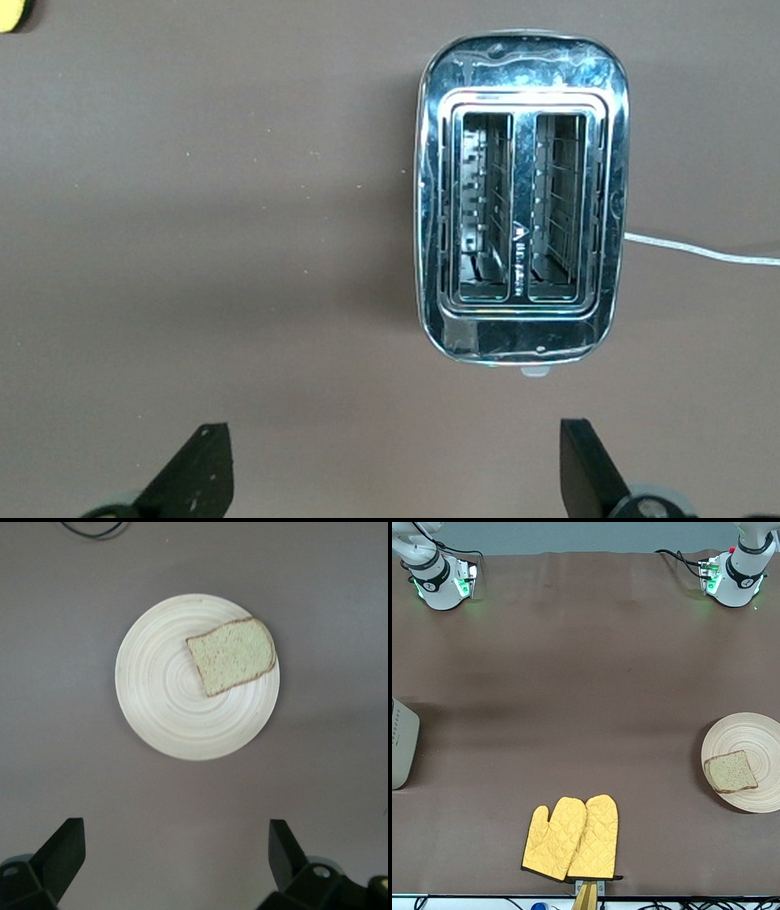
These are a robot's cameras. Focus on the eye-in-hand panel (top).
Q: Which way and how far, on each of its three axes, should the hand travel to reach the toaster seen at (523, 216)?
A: right: 80 millimeters, then up: 39 millimeters, then forward: 251 millimeters
